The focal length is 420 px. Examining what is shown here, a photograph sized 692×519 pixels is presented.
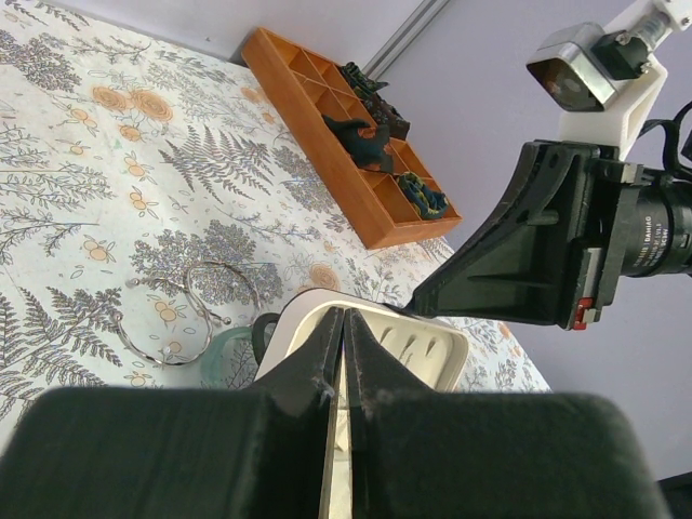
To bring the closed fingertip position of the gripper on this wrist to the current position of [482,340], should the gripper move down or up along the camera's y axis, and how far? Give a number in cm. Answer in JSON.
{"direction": "down", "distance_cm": 9.1}

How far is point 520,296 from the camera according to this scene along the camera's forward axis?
0.251 m

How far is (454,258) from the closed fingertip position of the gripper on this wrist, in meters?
0.124

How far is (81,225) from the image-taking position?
277 millimetres

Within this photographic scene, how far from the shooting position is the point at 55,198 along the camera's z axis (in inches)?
10.85

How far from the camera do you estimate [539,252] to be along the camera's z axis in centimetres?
24.1

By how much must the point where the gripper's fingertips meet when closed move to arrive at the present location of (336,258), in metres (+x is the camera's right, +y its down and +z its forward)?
(-0.010, -0.025, 0.318)

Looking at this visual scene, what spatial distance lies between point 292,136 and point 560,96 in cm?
38.8

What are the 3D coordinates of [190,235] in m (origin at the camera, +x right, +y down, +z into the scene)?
(-0.128, -0.024, 0.339)

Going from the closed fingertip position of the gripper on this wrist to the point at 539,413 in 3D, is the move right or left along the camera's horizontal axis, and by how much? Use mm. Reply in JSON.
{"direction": "right", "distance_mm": 19}

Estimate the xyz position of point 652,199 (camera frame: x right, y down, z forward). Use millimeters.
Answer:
(168, -36, 230)

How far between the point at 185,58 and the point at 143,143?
0.609 feet

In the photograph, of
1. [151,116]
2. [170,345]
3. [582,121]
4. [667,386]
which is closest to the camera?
[582,121]

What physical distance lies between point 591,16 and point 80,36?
700mm

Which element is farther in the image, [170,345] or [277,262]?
[277,262]

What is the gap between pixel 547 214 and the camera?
22.5cm

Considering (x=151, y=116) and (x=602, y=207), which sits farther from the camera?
(x=151, y=116)

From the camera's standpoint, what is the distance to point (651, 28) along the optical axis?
7.83 inches

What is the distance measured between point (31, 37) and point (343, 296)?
1.126 ft

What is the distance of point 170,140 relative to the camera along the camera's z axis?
389mm

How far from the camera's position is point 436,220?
0.613 metres

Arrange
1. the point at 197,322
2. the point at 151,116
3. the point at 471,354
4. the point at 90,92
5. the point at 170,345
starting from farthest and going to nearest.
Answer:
the point at 471,354 > the point at 151,116 > the point at 90,92 > the point at 197,322 > the point at 170,345

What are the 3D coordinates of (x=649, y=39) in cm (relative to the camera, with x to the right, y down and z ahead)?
(14.4, -10.8, 19.9)

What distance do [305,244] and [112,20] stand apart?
0.327 metres

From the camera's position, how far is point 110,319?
0.839ft

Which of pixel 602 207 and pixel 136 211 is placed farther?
pixel 136 211

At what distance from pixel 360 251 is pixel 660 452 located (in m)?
0.634
